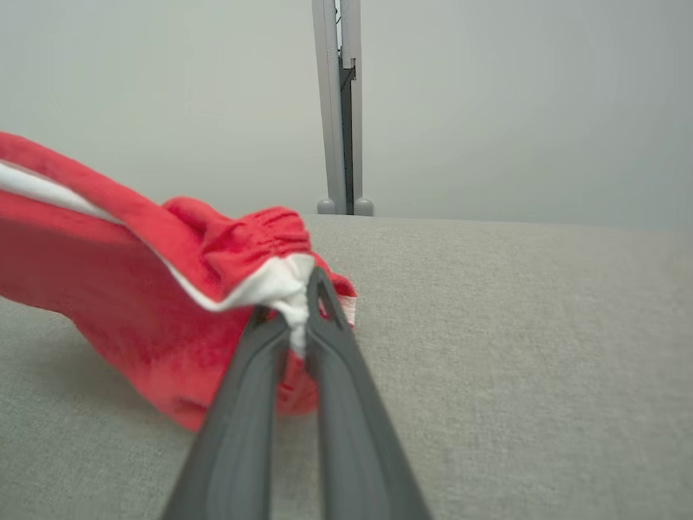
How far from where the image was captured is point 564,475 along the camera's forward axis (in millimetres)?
191

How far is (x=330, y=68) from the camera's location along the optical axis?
0.60 meters

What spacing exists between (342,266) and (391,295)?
60mm

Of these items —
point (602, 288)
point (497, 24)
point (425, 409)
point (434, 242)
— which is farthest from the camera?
point (497, 24)

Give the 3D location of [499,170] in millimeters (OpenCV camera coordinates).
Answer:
(269, -158, 657)

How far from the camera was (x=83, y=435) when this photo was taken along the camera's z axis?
0.20m

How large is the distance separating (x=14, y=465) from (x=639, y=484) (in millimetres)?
357

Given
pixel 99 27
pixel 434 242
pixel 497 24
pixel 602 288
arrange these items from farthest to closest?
pixel 99 27 > pixel 497 24 > pixel 434 242 > pixel 602 288

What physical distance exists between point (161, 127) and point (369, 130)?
434 millimetres

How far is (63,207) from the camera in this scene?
101mm

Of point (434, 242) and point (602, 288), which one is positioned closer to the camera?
point (602, 288)

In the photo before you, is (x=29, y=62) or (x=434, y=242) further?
(x=29, y=62)

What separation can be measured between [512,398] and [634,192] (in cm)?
59.6

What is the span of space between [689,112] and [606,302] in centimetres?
47.9

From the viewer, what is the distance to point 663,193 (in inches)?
24.83

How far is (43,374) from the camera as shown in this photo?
241 mm

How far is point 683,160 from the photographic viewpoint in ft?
1.96

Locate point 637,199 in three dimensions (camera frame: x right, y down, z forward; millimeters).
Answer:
(493, -103, 644)

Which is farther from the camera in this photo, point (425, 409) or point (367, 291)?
point (367, 291)

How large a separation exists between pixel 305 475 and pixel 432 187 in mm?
595

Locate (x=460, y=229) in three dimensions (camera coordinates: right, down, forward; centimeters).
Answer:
(12.2, -3.4, 40.0)

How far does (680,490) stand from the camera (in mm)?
185

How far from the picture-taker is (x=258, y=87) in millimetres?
628
